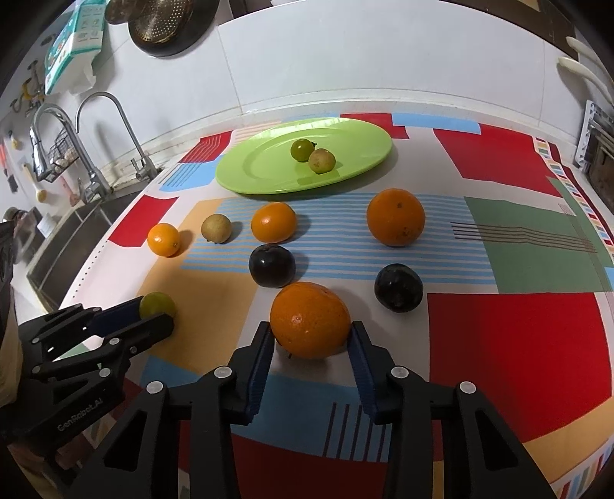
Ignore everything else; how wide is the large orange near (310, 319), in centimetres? 3.9cm
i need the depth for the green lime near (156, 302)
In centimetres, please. 14.0cm
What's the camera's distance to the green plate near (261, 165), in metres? 0.274m
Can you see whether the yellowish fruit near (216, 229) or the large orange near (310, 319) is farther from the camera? the yellowish fruit
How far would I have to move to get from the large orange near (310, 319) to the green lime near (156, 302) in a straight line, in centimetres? 11.7cm
